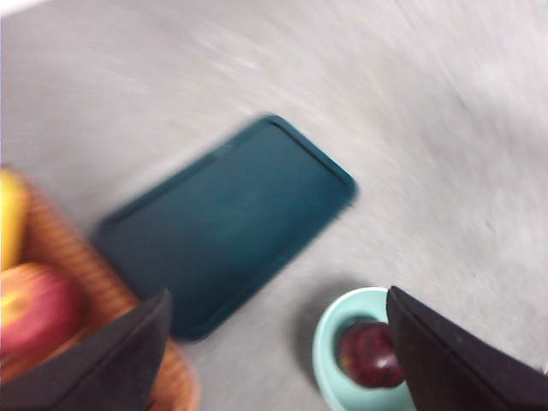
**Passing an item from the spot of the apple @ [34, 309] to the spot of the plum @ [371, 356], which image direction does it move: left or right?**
right

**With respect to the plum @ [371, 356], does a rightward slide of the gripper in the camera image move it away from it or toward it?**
toward it

